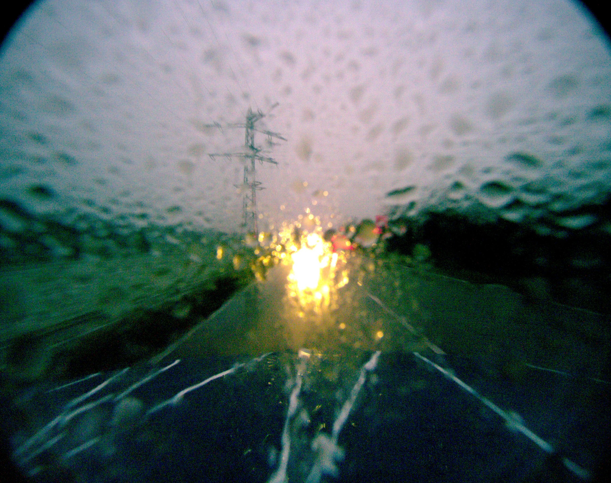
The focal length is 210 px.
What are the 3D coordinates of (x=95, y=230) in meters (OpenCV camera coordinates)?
(-63.70, -4.09, 64.69)

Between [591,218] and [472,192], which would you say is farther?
[472,192]

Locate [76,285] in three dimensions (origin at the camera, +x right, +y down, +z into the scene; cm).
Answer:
(-2377, 426, 2221)

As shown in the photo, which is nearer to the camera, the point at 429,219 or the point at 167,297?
the point at 167,297

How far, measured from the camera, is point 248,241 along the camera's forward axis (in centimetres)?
4525

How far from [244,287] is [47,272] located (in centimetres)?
4222

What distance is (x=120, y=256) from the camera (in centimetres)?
6548

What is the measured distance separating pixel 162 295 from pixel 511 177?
27430 mm

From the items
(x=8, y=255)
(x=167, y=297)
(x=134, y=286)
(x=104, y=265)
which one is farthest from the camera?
(x=8, y=255)

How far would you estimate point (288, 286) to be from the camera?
8.04 meters

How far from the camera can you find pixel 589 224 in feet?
30.5

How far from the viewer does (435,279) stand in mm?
9079

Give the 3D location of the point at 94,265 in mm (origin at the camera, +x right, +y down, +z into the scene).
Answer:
(-40419, 4101, 40891)

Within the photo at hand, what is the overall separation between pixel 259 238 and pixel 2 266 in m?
46.1

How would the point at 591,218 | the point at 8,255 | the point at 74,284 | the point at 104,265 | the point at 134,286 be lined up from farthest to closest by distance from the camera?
1. the point at 8,255
2. the point at 104,265
3. the point at 74,284
4. the point at 134,286
5. the point at 591,218

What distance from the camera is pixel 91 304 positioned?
49.4ft

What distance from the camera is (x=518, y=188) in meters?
15.6

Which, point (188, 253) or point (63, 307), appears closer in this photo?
point (63, 307)

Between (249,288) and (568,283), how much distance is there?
13.0 metres

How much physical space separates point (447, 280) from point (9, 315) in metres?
24.2

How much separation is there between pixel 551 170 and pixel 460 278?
12.3 m

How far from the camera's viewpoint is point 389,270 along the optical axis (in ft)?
39.2

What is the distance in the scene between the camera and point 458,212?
1452cm
